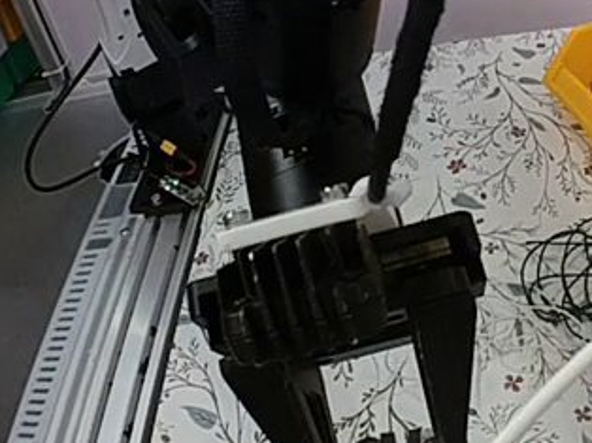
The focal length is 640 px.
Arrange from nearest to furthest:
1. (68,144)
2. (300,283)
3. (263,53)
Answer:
(300,283), (263,53), (68,144)

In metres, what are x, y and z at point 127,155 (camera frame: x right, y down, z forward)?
(-0.198, -0.073, 0.734)

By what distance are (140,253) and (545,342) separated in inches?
14.89

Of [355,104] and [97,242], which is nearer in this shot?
[355,104]

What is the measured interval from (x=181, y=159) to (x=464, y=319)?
0.496 metres

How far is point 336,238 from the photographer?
0.452 feet

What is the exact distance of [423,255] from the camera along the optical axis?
20.7cm

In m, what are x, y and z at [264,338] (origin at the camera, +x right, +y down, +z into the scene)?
(-0.007, 0.024, 0.133)

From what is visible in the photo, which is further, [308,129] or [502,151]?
[502,151]

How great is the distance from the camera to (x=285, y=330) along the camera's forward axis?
0.132 metres

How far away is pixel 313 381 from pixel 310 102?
0.097m

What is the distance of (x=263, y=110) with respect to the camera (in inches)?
9.10

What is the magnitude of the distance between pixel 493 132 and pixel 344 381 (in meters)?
0.300

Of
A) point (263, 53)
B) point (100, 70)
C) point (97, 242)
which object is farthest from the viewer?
point (100, 70)

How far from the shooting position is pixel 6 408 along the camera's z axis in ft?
1.688

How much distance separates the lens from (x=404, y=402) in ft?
1.427

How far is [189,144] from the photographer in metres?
0.679

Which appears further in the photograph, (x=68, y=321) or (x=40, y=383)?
(x=68, y=321)

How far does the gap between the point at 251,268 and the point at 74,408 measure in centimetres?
42.9

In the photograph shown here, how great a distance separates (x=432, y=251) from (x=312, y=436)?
0.238 ft

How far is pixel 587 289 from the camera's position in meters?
0.448

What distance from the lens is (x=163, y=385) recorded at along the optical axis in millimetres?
499

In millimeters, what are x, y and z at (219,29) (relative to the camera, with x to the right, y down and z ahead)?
(-26, -62, 205)
